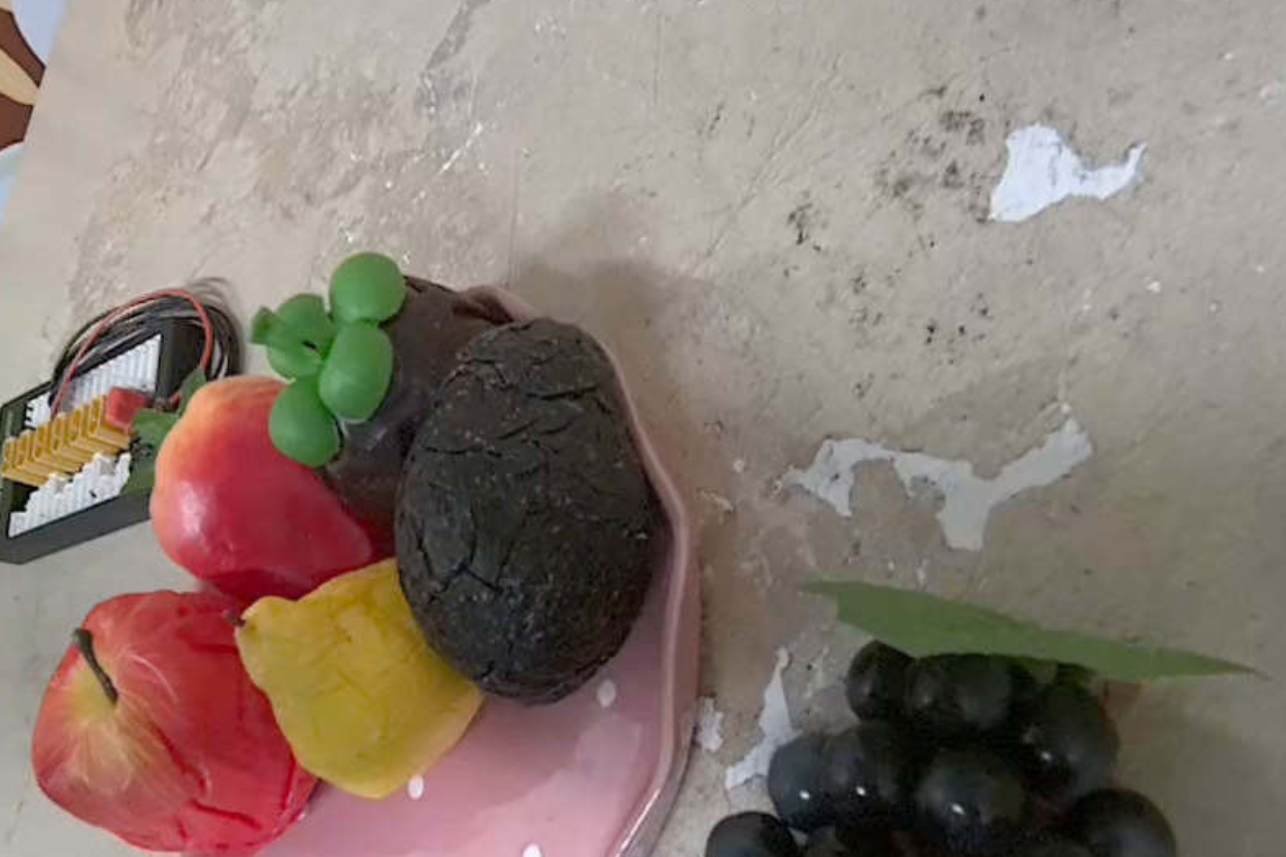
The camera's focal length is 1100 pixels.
Input: Would a leftward swipe starting at the leaf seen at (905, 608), as seen by the camera, head toward the avocado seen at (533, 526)?
Output: yes
Input: Suppose a detector swapped the horizontal pixel positions of the avocado and the leaf, with x growing rightward. Would the x-value it gives the avocado be too small or too large?
Output: too large
